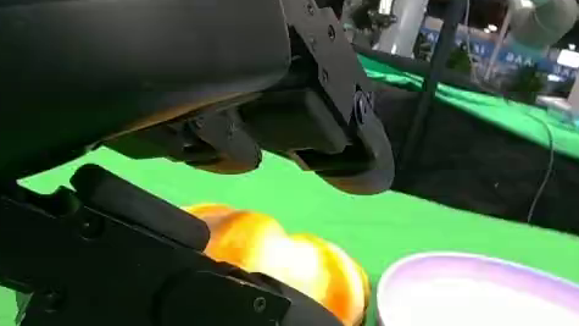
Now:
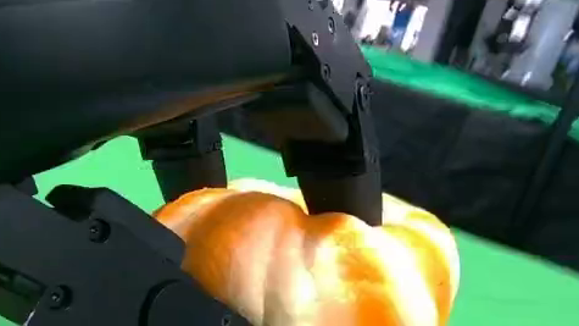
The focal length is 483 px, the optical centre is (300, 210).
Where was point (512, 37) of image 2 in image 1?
[380, 12]
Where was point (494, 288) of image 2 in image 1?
[391, 218]
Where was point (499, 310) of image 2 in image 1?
[397, 232]
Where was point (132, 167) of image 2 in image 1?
hidden
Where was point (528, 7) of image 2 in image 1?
out of view
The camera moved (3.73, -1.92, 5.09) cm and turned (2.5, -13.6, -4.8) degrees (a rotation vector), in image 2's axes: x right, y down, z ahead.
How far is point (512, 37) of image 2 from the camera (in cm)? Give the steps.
Match in image 1: (380, 12)
Lens distortion: small
Corrected for the turn = (380, 12) rotated by (-2.5, 13.6, 4.8) degrees = (519, 35)
Disparity in x = 519 - 512 = 7 px, too small to triangulate
Estimated depth ~ 135.9 cm
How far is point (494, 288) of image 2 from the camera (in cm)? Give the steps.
Match in image 1: (391, 218)
Lens distortion: small
Corrected for the turn = (391, 218) rotated by (-2.5, 13.6, 4.8) degrees = (516, 254)
Disparity in y = 254 - 288 = -34 px
Pixels from centre = 254 - 210 = 44 px
Depth = (focal length * move down - pixels from centre * move ahead) / disparity = (483 * (-1.92) - 44 * 5.09) / (-34) = (-927.36 - 223.96) / (-34) = -1151.32 / (-34) = 33.9 cm
